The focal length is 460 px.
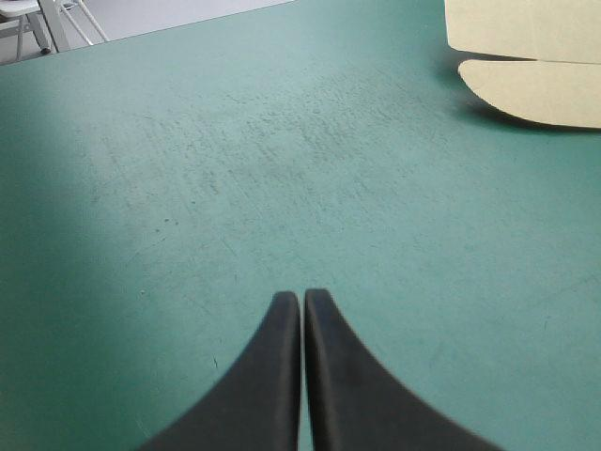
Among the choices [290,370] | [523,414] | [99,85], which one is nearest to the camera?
[290,370]

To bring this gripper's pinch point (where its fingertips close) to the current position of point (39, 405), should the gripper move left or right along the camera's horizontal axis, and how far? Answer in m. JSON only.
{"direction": "left", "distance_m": 0.155}

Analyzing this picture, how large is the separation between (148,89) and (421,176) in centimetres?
33.9

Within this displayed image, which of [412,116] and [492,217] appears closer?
[492,217]

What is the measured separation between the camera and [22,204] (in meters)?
0.418

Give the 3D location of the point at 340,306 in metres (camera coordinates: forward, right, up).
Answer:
(0.324, 0.030, -0.073)

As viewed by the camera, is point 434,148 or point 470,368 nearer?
point 470,368

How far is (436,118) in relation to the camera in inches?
19.48

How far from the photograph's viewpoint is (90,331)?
318mm

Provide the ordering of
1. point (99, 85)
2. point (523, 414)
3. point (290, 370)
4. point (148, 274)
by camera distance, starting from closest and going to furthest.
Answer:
point (290, 370)
point (523, 414)
point (148, 274)
point (99, 85)

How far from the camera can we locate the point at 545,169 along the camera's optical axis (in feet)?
1.404

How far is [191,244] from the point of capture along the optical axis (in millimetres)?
374

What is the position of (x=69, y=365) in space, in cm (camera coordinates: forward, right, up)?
(30.0, -14.5, -10.4)

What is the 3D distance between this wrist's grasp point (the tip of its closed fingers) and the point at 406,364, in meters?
0.197

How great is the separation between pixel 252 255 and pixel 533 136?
1.011ft

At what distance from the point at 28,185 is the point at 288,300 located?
1.353 ft

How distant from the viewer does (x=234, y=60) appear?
0.609 m

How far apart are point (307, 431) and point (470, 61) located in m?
0.442

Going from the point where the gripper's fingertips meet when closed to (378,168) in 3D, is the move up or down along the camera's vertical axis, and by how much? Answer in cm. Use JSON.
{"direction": "up", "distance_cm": 6.3}

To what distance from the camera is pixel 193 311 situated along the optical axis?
32.6 centimetres

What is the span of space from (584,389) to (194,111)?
43.0 centimetres

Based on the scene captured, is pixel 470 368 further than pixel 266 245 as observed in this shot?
No

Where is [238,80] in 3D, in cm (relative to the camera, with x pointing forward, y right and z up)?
(57.0, -7.1, 15.0)

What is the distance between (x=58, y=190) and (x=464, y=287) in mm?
359

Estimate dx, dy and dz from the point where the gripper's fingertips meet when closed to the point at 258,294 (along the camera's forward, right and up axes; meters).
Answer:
(0.215, -0.029, -0.035)

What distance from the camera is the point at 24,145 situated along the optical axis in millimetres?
485

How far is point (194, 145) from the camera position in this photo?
1.556 ft
